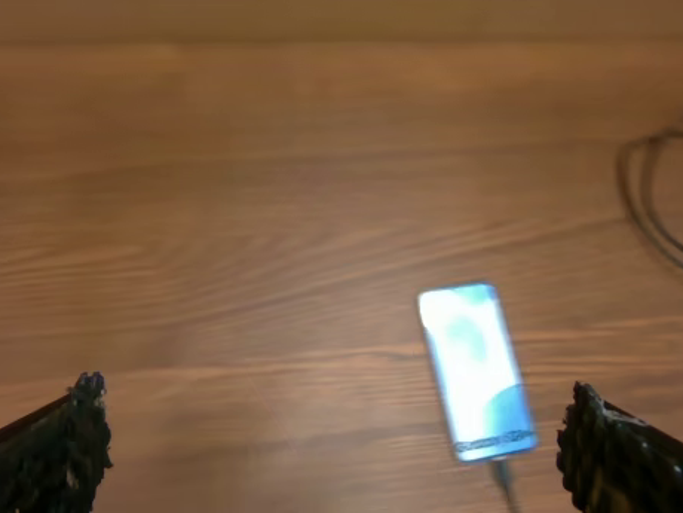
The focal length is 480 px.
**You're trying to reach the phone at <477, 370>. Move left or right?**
Right.

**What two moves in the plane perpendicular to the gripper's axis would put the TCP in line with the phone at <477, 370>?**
Right 129 millimetres, down 234 millimetres.

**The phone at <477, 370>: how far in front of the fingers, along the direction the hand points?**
287 millimetres.

